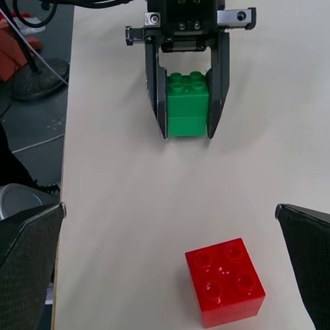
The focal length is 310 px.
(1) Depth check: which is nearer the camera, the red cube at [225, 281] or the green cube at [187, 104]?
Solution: The red cube
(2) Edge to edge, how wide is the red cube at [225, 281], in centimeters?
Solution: 3.0 cm
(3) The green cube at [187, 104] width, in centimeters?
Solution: 3.0 cm
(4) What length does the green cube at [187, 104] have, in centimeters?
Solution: 4.8 cm
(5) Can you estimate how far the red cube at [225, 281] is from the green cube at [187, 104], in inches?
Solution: 5.2 in
